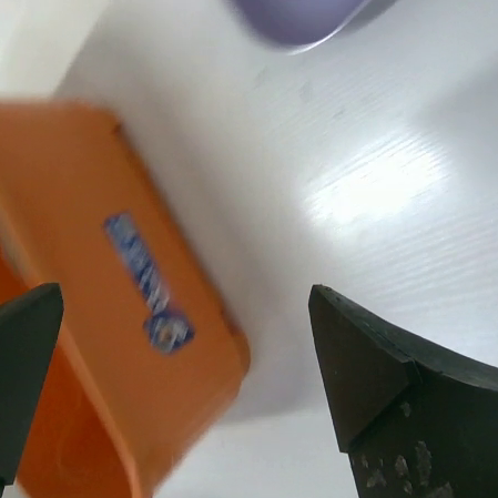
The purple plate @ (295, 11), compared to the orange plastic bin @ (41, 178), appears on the right side in the image.
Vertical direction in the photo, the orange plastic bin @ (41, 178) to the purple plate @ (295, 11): up.
